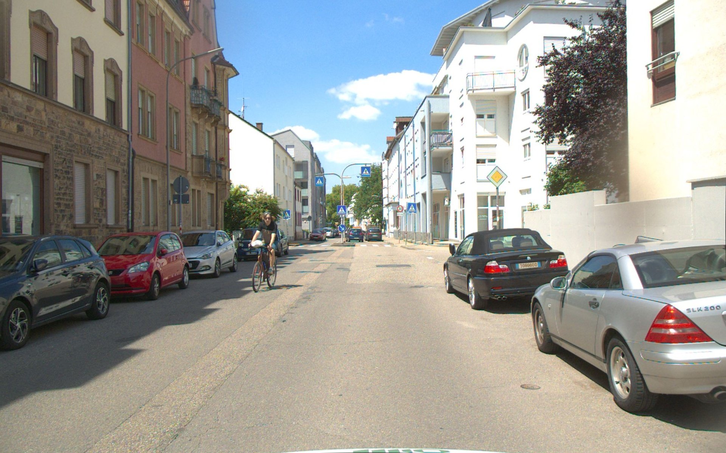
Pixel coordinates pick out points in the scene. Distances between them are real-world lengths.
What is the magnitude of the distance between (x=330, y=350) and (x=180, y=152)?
77.9 feet

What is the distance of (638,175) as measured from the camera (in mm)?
15523

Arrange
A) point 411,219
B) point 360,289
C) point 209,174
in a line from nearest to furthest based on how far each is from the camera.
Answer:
point 360,289
point 209,174
point 411,219

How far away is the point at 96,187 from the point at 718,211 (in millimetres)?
17553

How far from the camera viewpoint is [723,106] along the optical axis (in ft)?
40.6

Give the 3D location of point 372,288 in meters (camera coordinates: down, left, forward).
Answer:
(1.54, -0.08, 15.04)

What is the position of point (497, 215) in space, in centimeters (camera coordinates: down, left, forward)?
(-49, -893, 4239)

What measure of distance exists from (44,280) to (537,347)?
703 centimetres

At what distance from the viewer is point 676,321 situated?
4.52m

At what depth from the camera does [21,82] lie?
15376 millimetres

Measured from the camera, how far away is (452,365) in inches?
260

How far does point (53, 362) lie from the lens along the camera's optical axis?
281 inches

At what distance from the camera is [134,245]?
1439cm

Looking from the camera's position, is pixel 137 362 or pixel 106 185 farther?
pixel 106 185

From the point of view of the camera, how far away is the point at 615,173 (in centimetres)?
1974

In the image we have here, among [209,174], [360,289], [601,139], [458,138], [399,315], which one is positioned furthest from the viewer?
[458,138]

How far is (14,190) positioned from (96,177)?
9.00 ft

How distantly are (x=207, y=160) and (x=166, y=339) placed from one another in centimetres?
2510

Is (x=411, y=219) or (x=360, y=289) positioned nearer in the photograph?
(x=360, y=289)

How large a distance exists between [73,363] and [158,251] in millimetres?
7071

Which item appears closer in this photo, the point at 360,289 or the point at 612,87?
the point at 360,289

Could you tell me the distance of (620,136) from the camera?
17.2m

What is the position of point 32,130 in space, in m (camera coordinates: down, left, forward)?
(-2.29, 8.78, 15.92)
